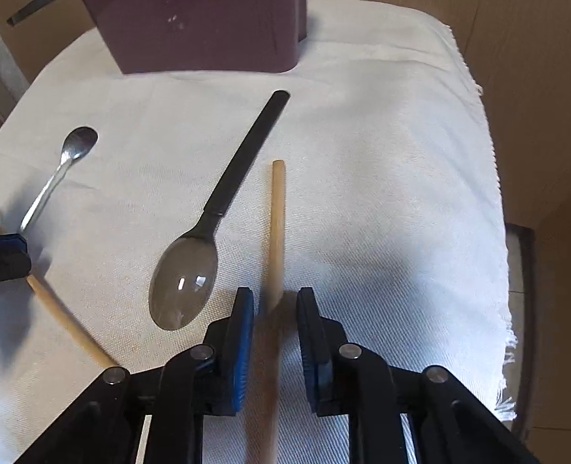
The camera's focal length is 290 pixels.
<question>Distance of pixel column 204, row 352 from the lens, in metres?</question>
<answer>0.078 m</answer>
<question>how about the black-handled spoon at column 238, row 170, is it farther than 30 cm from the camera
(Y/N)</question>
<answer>N</answer>
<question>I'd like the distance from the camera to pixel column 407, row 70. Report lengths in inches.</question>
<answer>7.1 in</answer>
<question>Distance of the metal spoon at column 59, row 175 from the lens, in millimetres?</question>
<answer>170 mm</answer>
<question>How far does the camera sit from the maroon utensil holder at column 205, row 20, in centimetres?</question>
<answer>15.9 cm</answer>
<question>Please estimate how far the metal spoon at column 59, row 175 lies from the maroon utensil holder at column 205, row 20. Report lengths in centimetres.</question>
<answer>16.0 cm</answer>
